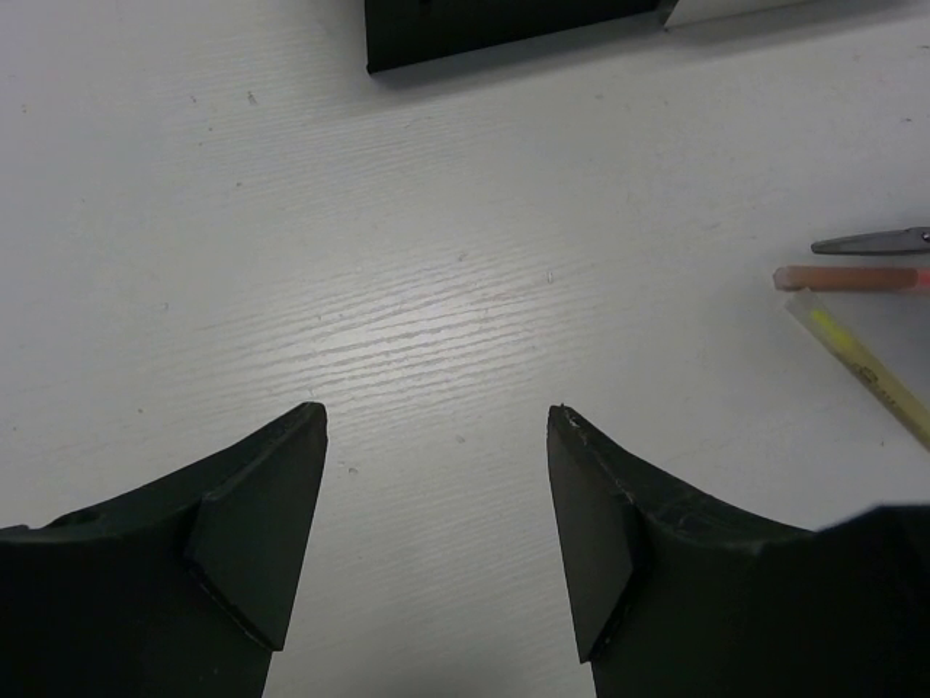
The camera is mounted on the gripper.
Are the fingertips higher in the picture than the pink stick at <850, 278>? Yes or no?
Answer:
No.
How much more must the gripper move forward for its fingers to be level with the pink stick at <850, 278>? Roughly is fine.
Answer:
The pink stick at <850, 278>: 15cm.
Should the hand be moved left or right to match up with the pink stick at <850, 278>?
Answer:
Should be right.
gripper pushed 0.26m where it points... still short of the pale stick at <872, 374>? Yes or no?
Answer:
no
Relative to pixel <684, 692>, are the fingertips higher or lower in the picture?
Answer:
The fingertips are higher in the picture.
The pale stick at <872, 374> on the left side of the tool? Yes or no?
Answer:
no
